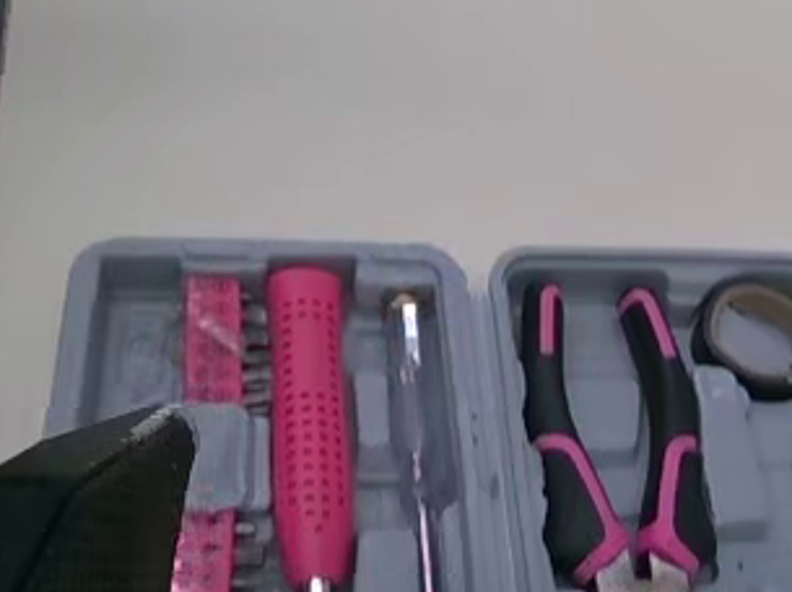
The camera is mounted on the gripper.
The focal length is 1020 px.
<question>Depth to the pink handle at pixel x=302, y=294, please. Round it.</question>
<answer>It's roughly 31 cm from the lens.</answer>
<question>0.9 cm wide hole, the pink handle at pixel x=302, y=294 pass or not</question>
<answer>no</answer>
